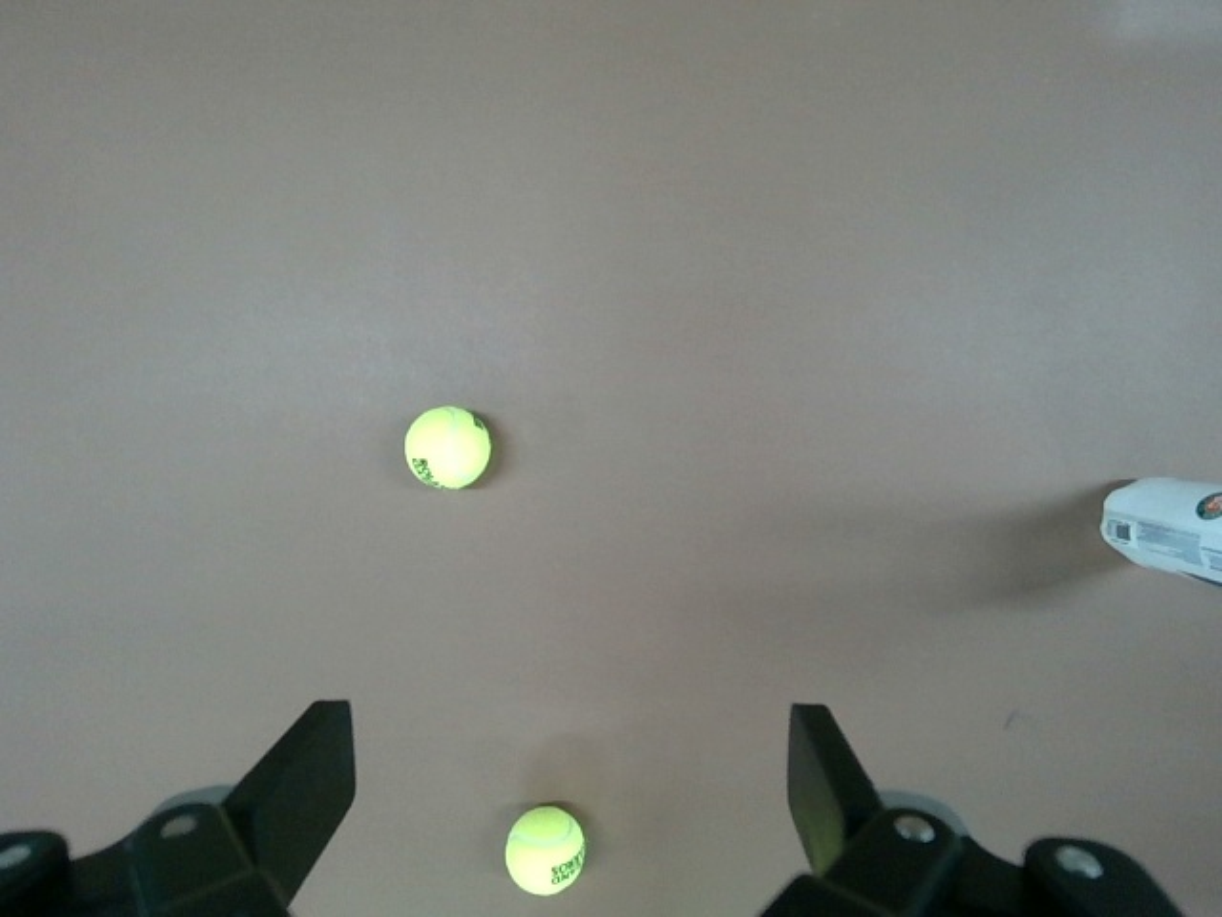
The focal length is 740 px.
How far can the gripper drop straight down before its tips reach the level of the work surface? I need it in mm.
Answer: Around 482 mm.
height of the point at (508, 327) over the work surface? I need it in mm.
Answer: Around 0 mm.
